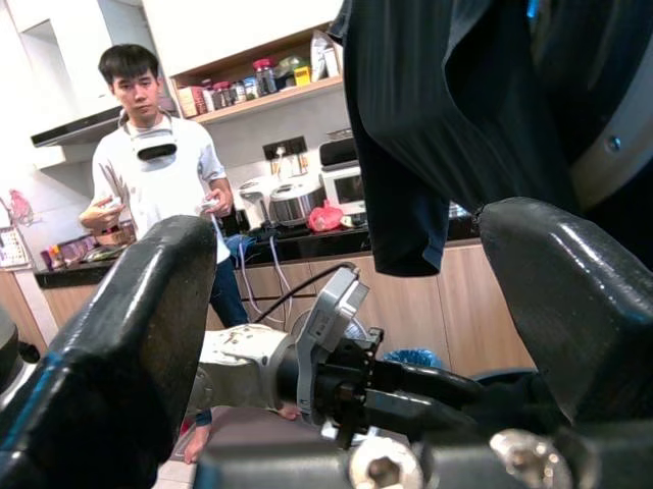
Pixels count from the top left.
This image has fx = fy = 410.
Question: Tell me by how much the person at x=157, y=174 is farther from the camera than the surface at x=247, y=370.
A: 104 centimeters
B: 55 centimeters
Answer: A

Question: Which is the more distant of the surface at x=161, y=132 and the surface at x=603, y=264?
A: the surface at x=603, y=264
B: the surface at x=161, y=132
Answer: B

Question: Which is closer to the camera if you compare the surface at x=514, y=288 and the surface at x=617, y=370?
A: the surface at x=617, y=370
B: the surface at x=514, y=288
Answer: A

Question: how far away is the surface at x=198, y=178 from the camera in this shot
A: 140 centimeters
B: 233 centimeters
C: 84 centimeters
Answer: A

